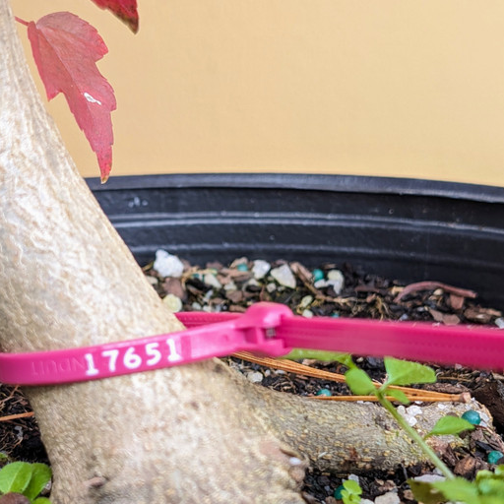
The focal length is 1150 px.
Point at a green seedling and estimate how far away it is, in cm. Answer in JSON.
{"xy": [388, 390], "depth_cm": 20.5}
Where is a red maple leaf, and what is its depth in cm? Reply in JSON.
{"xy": [76, 77], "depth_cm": 22.4}
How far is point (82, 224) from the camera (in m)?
0.199
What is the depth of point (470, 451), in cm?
23.5
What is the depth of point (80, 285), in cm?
19.5
